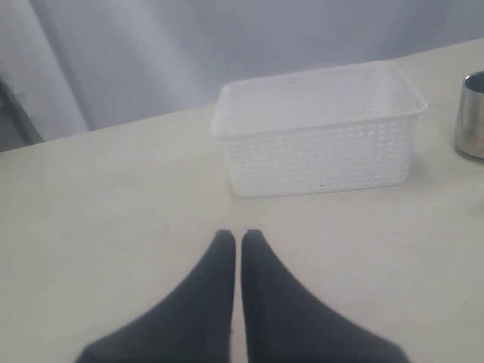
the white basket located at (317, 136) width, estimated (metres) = 0.195
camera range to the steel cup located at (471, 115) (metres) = 0.390
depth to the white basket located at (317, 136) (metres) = 0.369
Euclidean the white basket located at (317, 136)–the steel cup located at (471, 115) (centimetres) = 16.6
